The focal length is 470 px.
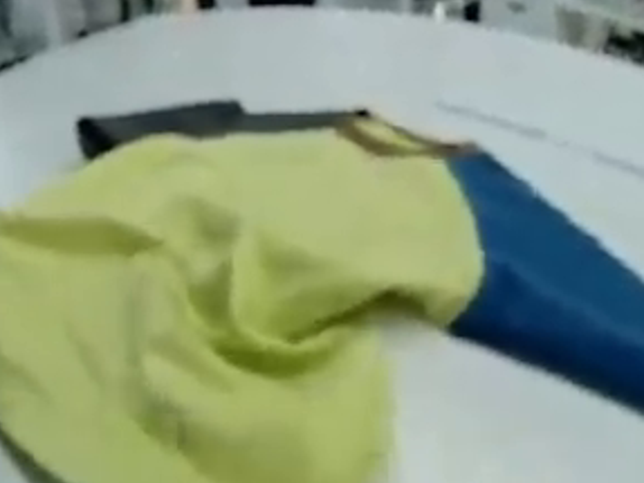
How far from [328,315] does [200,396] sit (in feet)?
0.230

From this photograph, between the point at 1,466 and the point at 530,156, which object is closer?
the point at 1,466

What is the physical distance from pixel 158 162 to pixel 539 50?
0.769 metres

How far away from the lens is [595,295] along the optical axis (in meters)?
0.233

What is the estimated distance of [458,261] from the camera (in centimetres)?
25.5

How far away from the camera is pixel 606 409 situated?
17.8 cm

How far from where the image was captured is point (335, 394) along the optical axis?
0.165 metres

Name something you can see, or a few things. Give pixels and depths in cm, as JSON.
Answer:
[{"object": "grey sleeve", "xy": [164, 124], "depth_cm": 44.3}, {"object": "blue sleeve", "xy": [636, 349], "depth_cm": 19.0}]

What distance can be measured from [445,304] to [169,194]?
201 millimetres

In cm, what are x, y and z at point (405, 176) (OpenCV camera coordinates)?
(6.2, -5.0, 34.9)

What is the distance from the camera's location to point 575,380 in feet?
0.635

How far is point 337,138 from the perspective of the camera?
41.6cm

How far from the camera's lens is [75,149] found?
486 millimetres

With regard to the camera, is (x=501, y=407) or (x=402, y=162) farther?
(x=402, y=162)

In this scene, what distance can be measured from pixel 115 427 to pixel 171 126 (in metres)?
0.345

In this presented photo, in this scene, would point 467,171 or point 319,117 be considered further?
point 319,117

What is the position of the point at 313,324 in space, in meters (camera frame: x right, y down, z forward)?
(-0.004, 0.037, 0.206)

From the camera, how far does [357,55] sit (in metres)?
0.721
